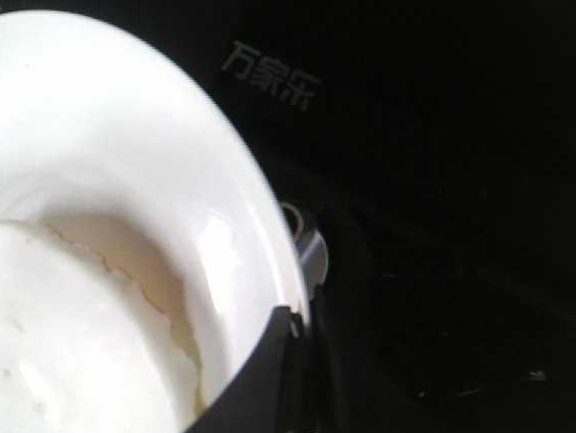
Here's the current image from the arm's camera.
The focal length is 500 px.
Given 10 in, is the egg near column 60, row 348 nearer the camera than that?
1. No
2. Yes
2. Yes
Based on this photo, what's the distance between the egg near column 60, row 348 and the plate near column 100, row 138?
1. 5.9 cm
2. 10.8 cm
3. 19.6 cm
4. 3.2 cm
1. 5.9 cm
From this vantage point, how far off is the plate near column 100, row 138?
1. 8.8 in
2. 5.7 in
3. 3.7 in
2. 5.7 in
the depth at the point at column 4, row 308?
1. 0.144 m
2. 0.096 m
1. 0.144 m
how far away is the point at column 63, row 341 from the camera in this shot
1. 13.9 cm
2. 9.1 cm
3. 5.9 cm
1. 13.9 cm
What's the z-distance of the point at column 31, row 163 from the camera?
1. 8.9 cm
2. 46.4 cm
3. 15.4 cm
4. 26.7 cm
3. 15.4 cm
